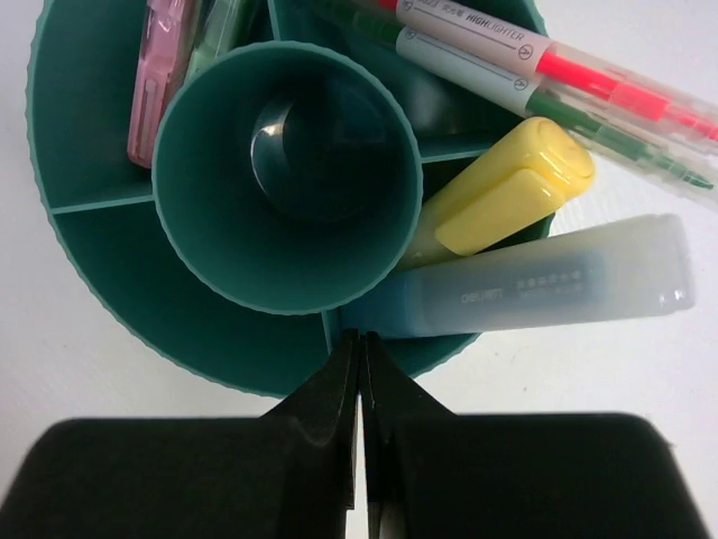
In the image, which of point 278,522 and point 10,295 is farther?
point 10,295

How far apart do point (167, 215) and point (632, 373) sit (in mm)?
266

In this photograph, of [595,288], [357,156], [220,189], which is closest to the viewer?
[595,288]

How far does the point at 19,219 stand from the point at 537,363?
0.29 meters

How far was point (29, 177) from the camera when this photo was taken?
0.21 meters

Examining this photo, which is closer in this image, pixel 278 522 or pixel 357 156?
pixel 278 522

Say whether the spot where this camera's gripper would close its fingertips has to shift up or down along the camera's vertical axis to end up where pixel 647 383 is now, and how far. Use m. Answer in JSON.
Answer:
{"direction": "down", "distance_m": 0.043}

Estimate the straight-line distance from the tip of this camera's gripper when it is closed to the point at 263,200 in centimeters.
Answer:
7.0

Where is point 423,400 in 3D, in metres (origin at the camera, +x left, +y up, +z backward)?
(-0.011, -0.024, -0.086)

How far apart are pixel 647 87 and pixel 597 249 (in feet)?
0.13

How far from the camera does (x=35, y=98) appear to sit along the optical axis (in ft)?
0.38

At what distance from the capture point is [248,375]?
0.15m

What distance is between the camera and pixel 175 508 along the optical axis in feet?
0.10

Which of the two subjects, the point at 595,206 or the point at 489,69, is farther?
the point at 595,206

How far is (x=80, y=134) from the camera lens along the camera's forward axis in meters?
0.13

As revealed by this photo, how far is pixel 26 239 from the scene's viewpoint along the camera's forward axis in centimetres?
22.2

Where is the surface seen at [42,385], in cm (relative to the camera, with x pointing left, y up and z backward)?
(18.7, -6.4, -25.1)

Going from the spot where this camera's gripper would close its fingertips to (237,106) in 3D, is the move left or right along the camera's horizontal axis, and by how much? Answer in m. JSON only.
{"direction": "left", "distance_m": 0.038}

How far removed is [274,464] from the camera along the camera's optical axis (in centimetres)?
3.2

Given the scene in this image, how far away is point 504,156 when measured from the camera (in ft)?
0.36

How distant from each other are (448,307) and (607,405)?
19.0cm

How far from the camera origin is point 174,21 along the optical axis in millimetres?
126

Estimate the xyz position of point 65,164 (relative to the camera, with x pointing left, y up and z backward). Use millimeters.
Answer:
(88, 32, -128)

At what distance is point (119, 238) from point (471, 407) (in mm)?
207

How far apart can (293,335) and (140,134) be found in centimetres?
8.7

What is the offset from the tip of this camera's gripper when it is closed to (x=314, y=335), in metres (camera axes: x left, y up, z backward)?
(0.017, -0.001, -0.020)

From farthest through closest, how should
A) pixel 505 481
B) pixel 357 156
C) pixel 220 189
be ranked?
pixel 357 156 → pixel 220 189 → pixel 505 481
